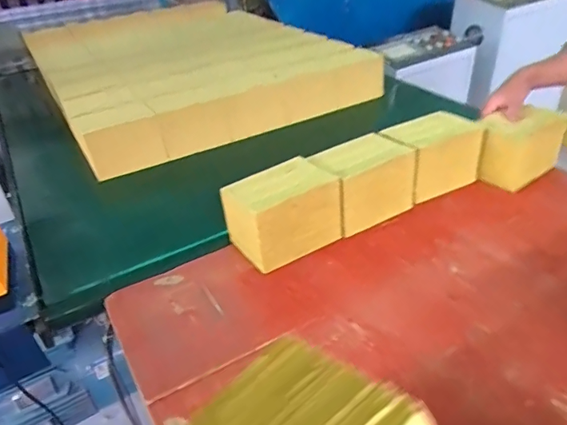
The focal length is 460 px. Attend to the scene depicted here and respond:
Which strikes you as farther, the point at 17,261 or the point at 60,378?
the point at 60,378

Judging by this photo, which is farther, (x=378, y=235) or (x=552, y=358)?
(x=378, y=235)

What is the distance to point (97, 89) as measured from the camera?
120.8 centimetres

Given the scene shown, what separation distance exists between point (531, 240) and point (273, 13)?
6.683 feet

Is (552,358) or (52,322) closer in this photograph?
(552,358)

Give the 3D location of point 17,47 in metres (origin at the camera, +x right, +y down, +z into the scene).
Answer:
(-0.921, -0.571, 1.582)

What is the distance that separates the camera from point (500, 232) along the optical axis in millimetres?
776

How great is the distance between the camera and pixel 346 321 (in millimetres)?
648

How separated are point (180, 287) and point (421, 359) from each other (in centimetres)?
37.7

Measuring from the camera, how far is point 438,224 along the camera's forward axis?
0.796 metres

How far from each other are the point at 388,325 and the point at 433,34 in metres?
1.911

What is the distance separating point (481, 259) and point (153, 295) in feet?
1.707

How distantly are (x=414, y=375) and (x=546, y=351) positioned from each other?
0.578 ft

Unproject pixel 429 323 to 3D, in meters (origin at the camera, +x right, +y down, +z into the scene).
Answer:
(0.198, 0.151, 0.624)

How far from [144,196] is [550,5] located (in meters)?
2.196

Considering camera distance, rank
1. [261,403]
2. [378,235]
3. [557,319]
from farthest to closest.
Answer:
[378,235], [557,319], [261,403]

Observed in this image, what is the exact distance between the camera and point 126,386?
1.260 meters

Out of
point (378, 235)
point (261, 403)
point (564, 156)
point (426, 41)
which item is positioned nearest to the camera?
point (261, 403)

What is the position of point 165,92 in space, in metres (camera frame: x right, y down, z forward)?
(-0.306, -0.311, 1.182)

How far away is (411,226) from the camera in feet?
2.615

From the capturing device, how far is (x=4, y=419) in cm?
110.2

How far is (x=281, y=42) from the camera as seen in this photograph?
1459mm

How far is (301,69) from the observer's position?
120.1 centimetres
